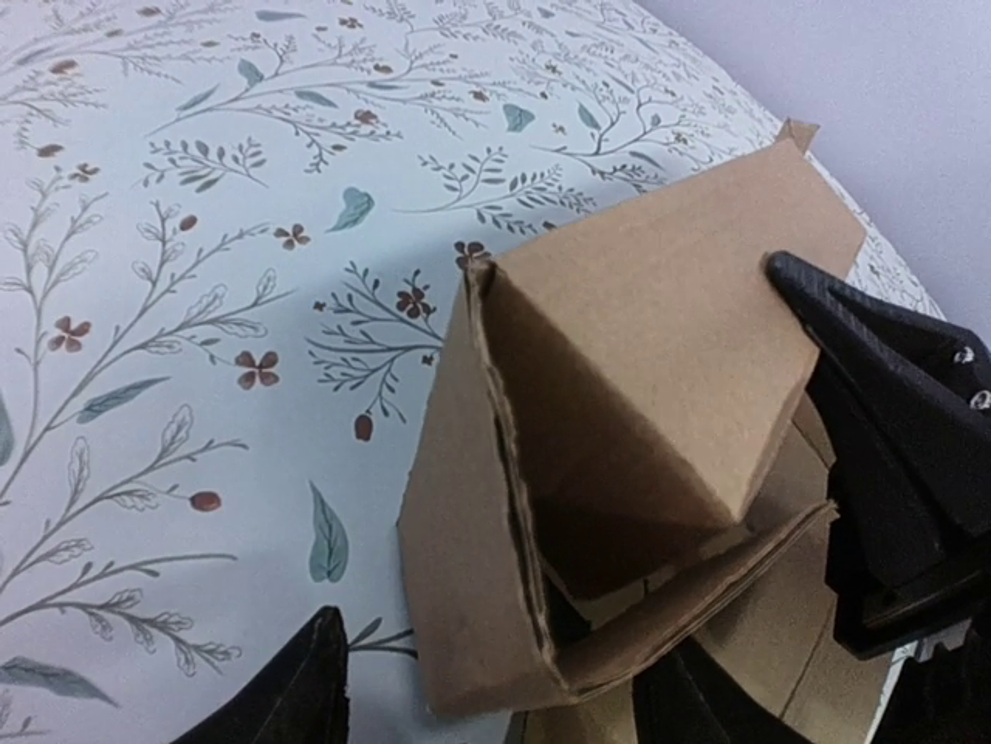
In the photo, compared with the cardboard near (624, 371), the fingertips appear lower.
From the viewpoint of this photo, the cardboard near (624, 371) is 3 inches away.
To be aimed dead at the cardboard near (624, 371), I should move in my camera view up.
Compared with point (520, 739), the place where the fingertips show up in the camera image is higher.
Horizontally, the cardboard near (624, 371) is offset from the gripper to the right.
